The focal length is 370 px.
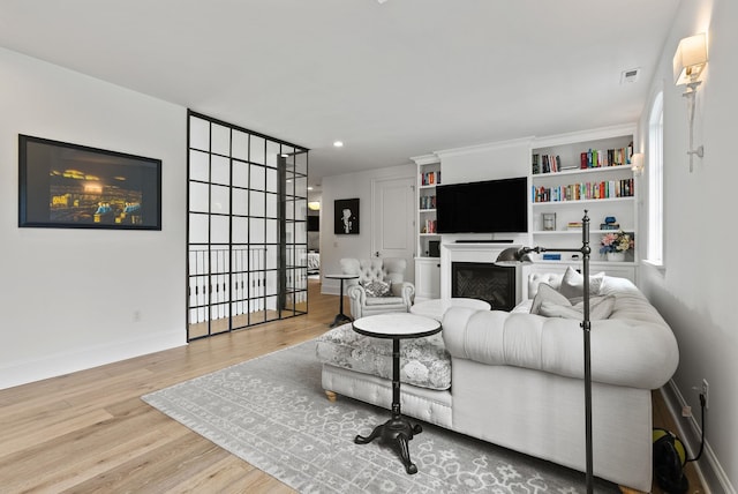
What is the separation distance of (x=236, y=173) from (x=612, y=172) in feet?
16.7

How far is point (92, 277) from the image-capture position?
332 centimetres

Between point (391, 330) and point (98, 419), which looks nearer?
point (391, 330)

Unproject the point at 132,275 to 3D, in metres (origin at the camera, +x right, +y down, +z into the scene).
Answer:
(-2.33, 0.28, 3.60)

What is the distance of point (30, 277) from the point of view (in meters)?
2.96

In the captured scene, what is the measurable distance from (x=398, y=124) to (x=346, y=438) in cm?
365

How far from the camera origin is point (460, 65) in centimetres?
304

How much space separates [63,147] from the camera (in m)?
3.14

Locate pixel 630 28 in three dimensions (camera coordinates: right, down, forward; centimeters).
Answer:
(183, -153, 256)

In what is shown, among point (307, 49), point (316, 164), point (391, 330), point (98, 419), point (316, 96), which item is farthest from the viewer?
point (316, 164)

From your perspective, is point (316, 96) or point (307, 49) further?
point (316, 96)

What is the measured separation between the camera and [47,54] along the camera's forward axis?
9.53 ft

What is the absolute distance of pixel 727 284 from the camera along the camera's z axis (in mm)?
1457

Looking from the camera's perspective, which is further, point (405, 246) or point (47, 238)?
point (405, 246)

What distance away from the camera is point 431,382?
1982 mm

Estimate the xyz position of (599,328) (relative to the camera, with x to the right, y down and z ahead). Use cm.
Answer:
(99, 35, 156)

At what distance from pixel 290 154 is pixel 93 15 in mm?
3268

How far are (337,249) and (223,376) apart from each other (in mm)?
5005

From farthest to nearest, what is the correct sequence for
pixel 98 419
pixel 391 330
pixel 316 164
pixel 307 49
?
pixel 316 164, pixel 307 49, pixel 98 419, pixel 391 330

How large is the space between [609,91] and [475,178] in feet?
7.19

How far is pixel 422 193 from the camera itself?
648 cm

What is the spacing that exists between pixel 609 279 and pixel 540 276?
3.44ft

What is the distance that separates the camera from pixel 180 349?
3.85 meters
